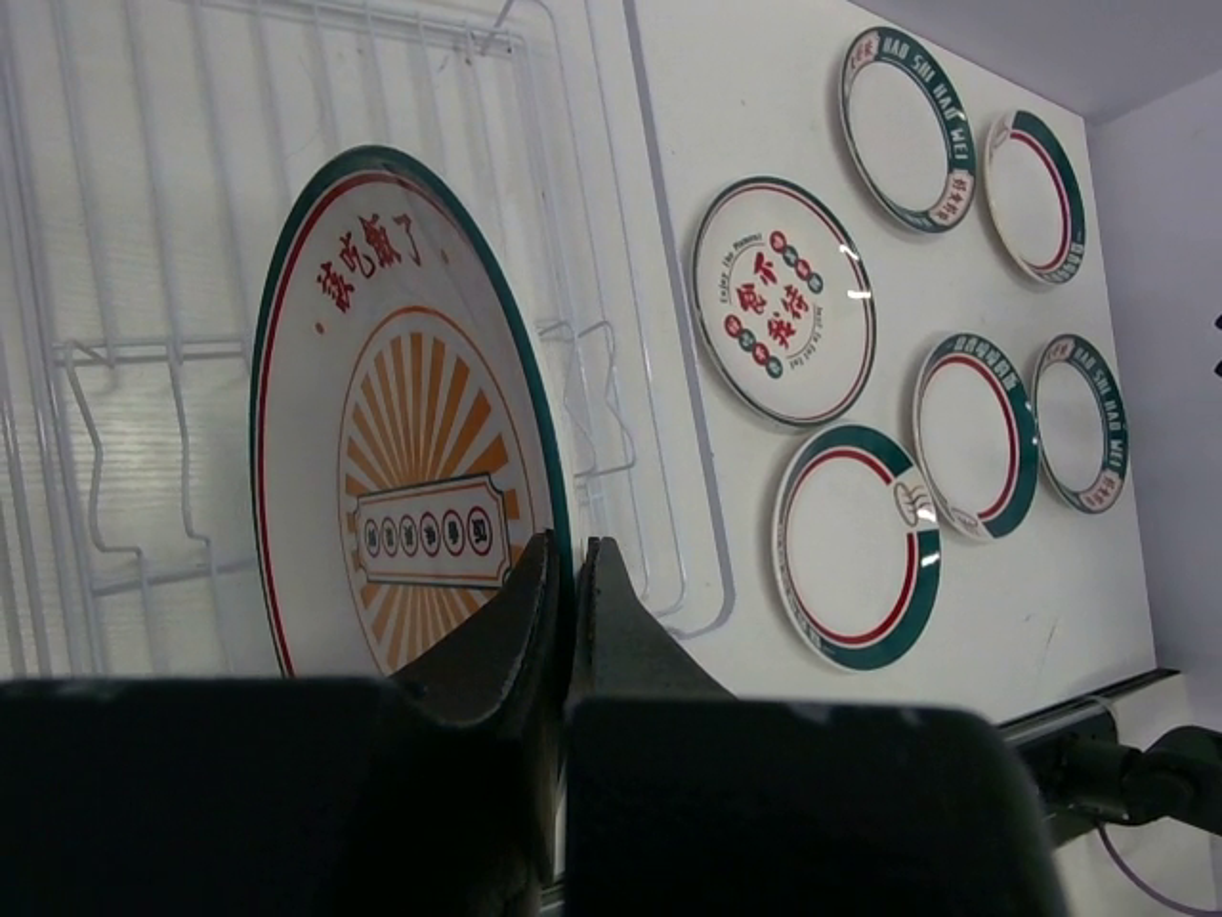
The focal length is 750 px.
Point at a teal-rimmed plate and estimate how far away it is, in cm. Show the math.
Pixel: (1079, 405)
Opposite edges: (1070, 336), (1094, 512)
Size in the image = √((1094 - 1070)² + (512 - 336)²) = 178 px
True size ≈ 19.9 cm
Distance = focal length · true size / size in the image = 750 · 19.9 / 178 = 83.8 cm
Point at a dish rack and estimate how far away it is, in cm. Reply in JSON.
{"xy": [167, 125], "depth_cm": 38.1}
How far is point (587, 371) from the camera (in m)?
0.503
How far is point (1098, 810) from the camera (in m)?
0.708
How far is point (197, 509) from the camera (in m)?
0.370
